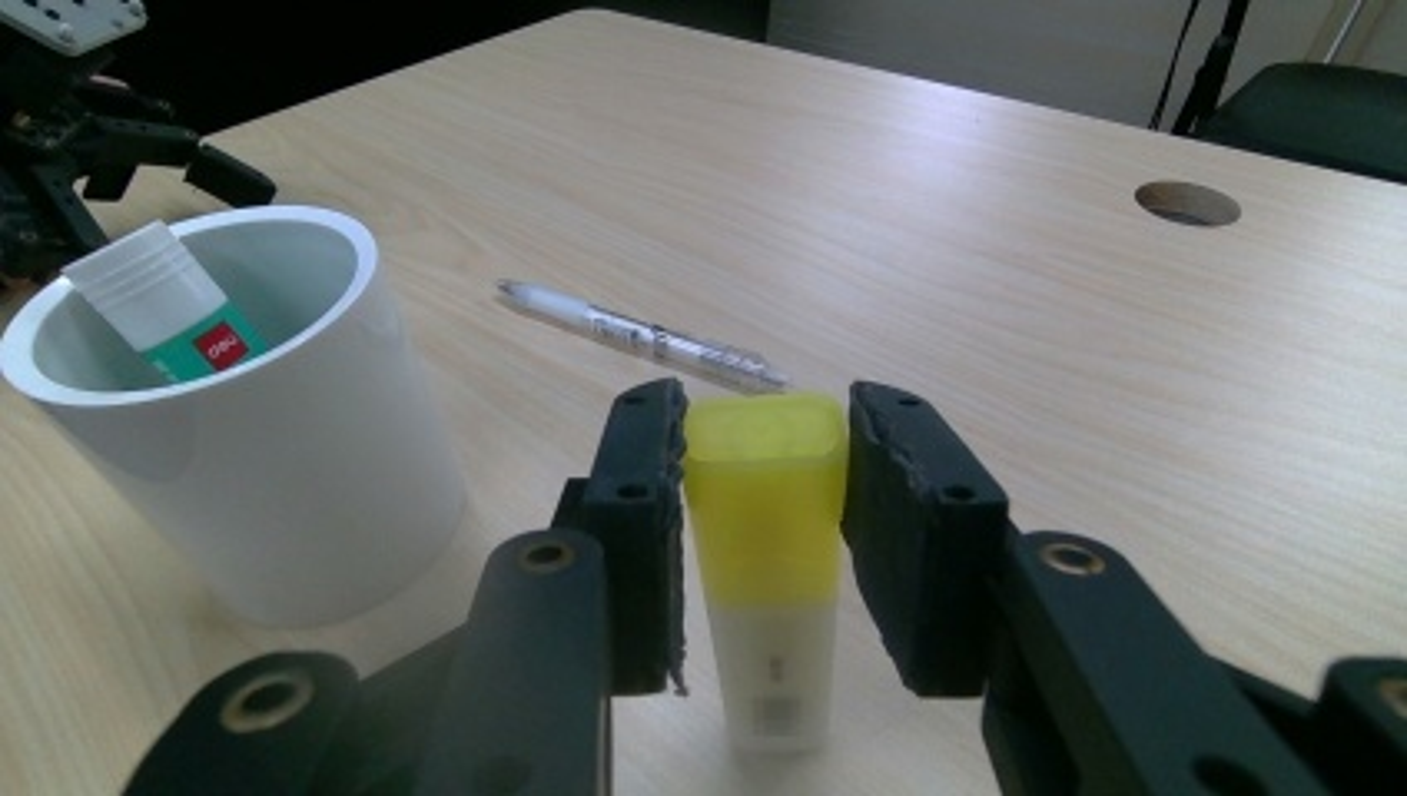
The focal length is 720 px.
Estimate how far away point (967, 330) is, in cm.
30.9
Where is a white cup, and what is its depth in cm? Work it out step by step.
Pixel: (250, 432)
Endpoints: (144, 517), (383, 282)
Apparent size = sqrt((383 - 144)**2 + (517 - 282)**2) = 335 px
Real size ~ 8.4 cm
Depth = focal length * real size / apparent size = 720 * 8.4 / 335 = 18.1 cm
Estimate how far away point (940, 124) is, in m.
0.467
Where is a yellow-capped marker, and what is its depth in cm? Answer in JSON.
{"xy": [764, 548], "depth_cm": 10.6}
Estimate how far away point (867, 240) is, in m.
0.364
